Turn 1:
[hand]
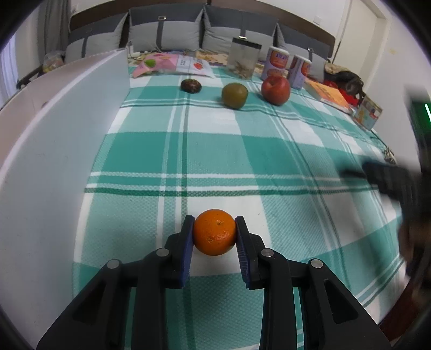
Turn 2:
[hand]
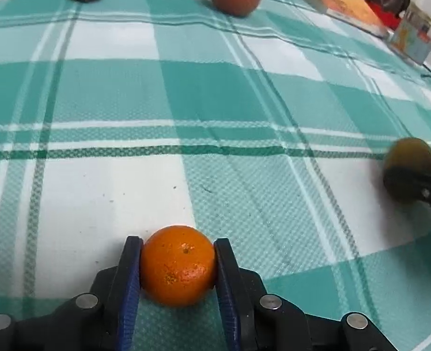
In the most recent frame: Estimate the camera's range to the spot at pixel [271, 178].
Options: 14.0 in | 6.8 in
6.8 in

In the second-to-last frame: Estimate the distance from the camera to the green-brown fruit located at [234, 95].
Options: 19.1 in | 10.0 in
10.0 in

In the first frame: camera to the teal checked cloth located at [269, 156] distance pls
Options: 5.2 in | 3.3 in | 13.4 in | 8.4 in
8.4 in

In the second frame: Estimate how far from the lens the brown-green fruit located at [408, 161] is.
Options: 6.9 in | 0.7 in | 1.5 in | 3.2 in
6.9 in

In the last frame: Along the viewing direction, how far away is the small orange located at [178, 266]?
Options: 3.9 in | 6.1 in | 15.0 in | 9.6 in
3.9 in

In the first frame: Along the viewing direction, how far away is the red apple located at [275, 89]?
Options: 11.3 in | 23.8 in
11.3 in

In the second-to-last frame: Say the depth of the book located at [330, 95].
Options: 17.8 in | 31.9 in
17.8 in

